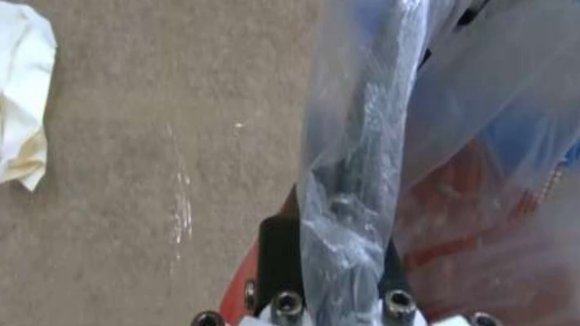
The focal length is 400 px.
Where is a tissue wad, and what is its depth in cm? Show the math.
Location: (17, 91)
Endpoints: (11, 3), (33, 190)
Apparent span = √((33 - 11)² + (190 - 3)²) = 188 px
Real span ≈ 21.1 cm
Distance from the camera = focal length · real span / apparent span = 400 · 21.1 / 188 = 44.9 cm
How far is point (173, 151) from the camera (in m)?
0.53
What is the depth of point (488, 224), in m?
0.20
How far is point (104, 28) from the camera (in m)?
0.58
